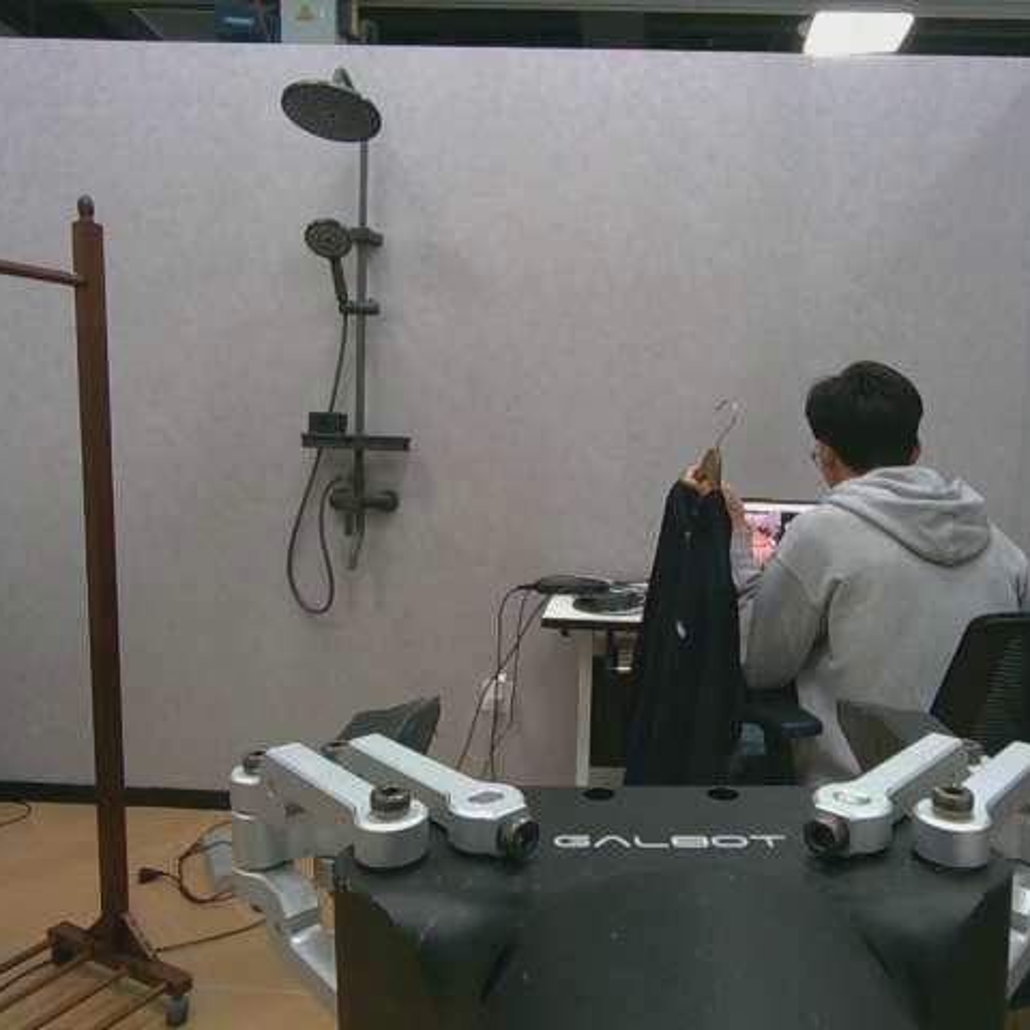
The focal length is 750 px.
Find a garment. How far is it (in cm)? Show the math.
Position in the image: (687, 646)
Endpoints: (644, 615), (738, 623)
Span in pixels = sqrt((738 - 644)^2 + (623 - 615)^2) = 94 px
Real span ≈ 17.1 cm
Depth = focal length * real span / span in pixels = 750 * 17.1 / 94 = 136.4 cm
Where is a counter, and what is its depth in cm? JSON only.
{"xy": [565, 612], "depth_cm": 181.7}
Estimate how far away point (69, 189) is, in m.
2.10
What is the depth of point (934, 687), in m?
1.17
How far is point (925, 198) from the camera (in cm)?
215.6
